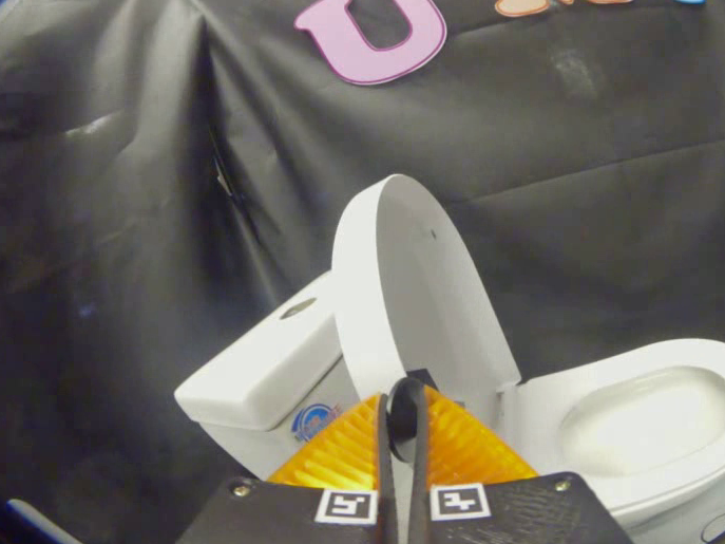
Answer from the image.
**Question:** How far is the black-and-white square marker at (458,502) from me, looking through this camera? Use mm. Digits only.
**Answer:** 62

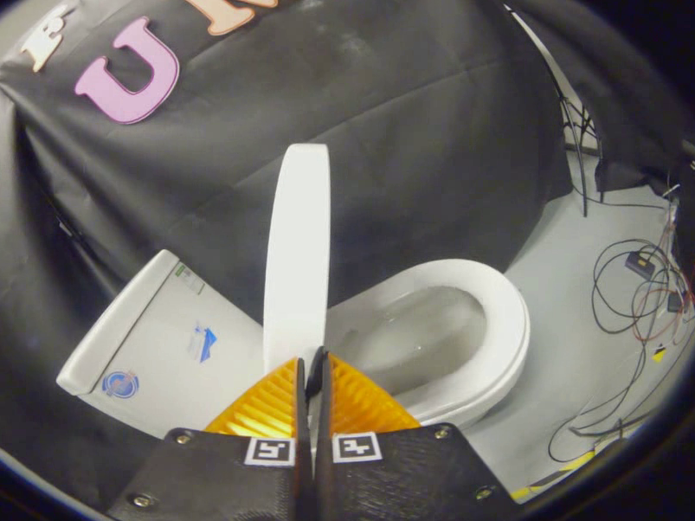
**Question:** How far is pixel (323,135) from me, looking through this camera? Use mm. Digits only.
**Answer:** 378

